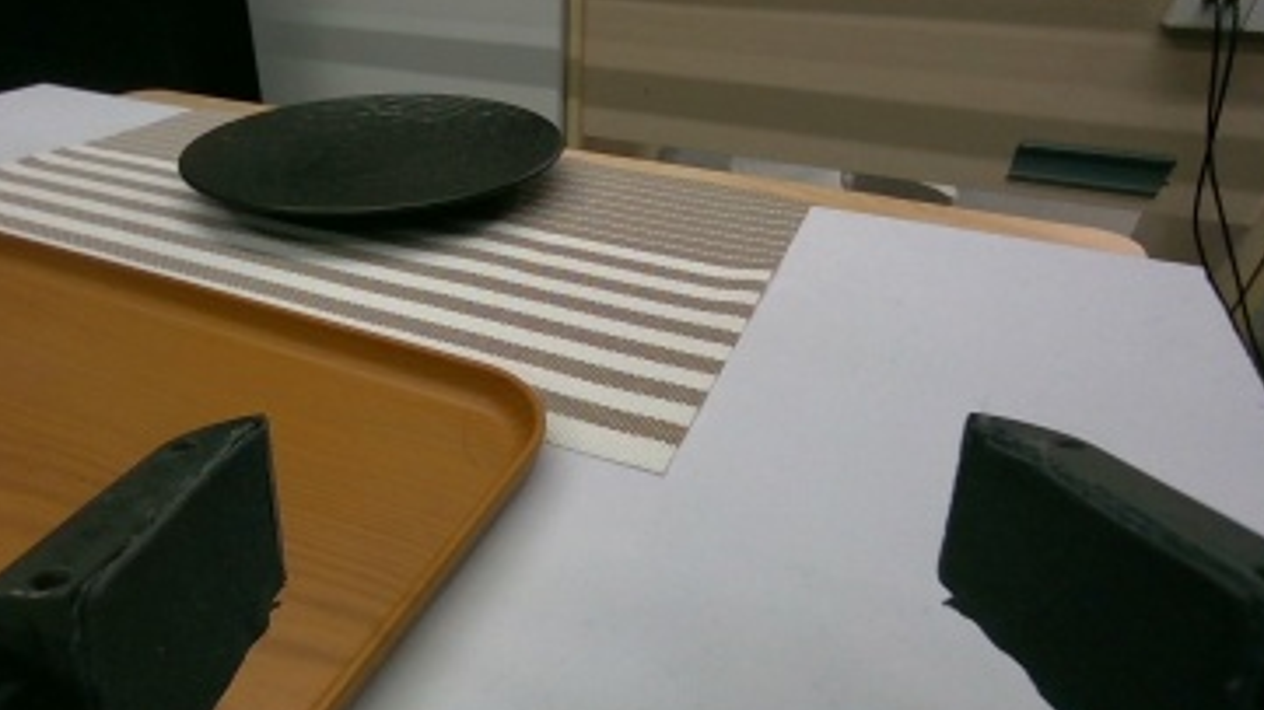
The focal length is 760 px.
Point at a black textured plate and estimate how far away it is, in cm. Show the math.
Location: (372, 155)
Edge pixels: (184, 173), (560, 137)
Span in pixels = sqrt((560 - 184)^2 + (173 - 137)^2) = 378 px
Real span ≈ 20.1 cm
Depth = focal length * real span / span in pixels = 760 * 20.1 / 378 = 40.4 cm
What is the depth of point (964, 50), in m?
1.196
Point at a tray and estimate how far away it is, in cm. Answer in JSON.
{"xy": [12, 361], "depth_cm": 27.0}
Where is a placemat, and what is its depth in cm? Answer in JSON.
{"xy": [589, 285], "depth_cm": 32.9}
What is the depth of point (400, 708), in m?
0.164
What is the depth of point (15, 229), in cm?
37.7
